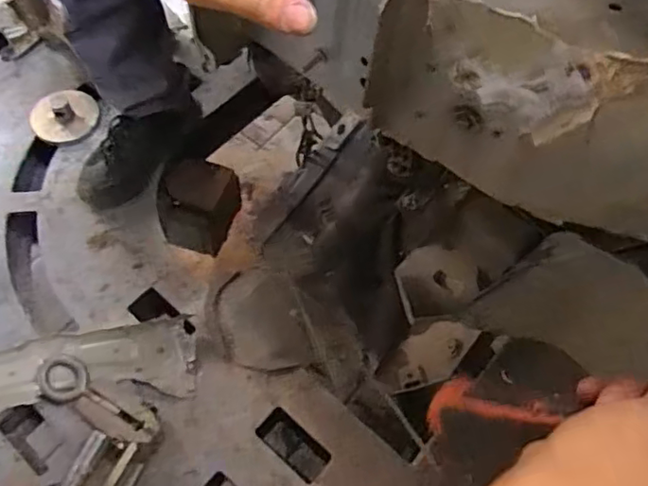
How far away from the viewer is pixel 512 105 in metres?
0.381

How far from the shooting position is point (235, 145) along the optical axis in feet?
6.107

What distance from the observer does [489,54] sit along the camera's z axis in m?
0.365

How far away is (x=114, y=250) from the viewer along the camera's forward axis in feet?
3.366

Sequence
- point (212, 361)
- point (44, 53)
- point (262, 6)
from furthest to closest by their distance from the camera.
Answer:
point (44, 53)
point (212, 361)
point (262, 6)

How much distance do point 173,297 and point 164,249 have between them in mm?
87

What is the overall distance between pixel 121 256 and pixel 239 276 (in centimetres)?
21.1

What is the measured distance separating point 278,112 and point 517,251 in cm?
128.8

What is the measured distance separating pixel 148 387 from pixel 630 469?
31.08 inches

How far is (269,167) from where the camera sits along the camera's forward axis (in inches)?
68.80

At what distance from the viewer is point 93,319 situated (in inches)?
37.80

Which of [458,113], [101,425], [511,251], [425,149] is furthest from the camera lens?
[101,425]

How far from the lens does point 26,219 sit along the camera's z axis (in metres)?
1.054

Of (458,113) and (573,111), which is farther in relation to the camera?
(458,113)

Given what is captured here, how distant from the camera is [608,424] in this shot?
239mm

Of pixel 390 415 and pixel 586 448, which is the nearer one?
pixel 586 448

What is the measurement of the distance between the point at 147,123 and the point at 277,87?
0.308 m

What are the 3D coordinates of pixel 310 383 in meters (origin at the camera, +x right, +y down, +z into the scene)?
(-0.021, 0.218, 0.922)

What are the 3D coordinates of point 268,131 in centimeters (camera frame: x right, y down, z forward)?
(-17.5, -34.7, 185.3)

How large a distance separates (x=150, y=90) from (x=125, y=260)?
29.1 centimetres

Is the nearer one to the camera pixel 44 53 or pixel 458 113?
pixel 458 113

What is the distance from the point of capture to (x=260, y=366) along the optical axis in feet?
3.051

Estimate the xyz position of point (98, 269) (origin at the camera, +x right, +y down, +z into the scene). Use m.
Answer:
(-0.385, 0.045, 1.009)
